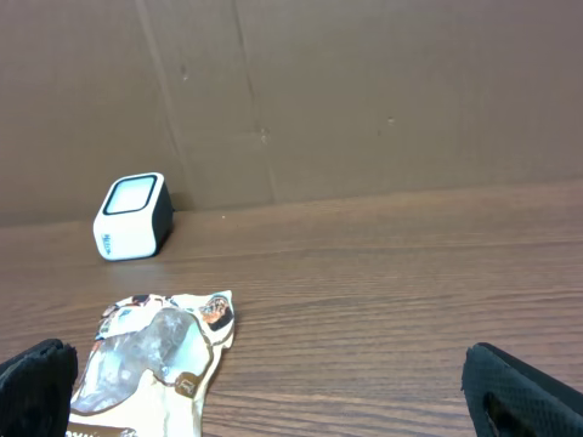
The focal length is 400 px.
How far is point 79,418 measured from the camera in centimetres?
30.4

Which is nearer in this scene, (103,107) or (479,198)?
(479,198)

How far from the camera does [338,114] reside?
58.2 centimetres

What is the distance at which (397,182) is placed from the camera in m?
0.61

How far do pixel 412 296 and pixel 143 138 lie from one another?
498 mm

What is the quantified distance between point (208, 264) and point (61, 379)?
432 mm

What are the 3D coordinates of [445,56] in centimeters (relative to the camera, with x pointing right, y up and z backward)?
(20.2, 21.4, -52.3)

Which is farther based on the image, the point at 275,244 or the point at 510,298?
the point at 275,244

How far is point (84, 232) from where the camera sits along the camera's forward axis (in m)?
0.68

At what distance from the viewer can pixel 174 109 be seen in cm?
62.0

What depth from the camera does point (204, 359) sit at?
337 mm

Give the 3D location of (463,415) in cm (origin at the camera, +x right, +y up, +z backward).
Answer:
(11.7, -13.5, -27.2)

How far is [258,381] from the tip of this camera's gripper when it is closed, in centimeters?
25.3

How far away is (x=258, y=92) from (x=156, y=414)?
0.45 meters

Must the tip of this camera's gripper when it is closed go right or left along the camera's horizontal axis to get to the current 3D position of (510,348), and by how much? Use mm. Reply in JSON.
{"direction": "right", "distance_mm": 177}

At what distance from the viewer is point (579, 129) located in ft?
1.76

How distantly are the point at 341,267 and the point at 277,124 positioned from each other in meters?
0.26

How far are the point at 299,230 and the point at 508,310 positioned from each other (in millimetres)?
280

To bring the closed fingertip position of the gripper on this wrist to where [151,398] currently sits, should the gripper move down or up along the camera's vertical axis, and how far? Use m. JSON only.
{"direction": "down", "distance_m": 0.103}

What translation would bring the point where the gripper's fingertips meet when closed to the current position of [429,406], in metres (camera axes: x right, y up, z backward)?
(0.101, -0.099, -0.187)

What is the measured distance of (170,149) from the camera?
0.65 meters

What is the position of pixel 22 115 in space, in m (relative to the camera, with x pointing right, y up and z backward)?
(-0.485, 0.185, -0.686)

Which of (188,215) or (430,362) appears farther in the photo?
(188,215)

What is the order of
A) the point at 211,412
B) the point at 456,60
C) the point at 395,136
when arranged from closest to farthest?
the point at 211,412
the point at 456,60
the point at 395,136

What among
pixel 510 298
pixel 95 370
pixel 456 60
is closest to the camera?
pixel 95 370

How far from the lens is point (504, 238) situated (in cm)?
45.7

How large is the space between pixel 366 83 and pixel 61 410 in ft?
1.79
